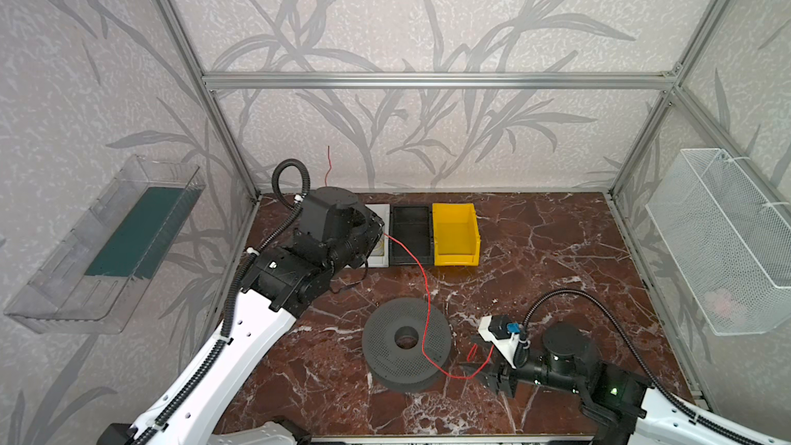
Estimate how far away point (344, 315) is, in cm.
95.8
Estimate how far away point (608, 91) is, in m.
1.02
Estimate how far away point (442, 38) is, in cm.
91.1
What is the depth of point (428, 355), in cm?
83.4
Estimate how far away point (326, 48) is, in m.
0.92
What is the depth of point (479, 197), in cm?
123.1
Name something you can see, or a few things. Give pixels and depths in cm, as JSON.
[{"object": "yellow plastic bin", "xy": [454, 226], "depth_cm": 114.0}]
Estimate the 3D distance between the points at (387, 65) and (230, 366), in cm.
78.9
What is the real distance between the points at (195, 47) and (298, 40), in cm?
24.4
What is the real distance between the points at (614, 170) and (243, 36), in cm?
113.0
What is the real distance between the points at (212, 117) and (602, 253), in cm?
114.1
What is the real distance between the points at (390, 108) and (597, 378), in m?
0.81
